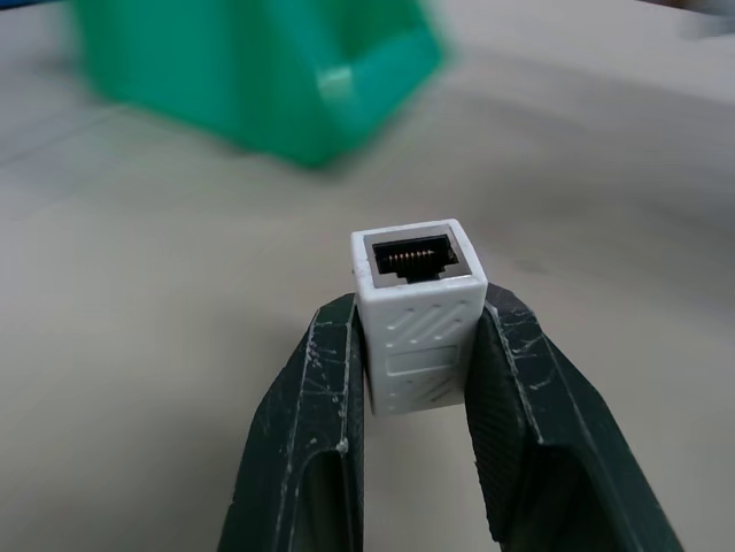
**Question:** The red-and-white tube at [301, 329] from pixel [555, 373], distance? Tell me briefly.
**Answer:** I can't spot any red-and-white tube.

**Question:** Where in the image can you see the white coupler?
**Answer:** [418, 311]

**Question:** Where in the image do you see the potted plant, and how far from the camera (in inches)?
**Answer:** I can't spot any potted plant.

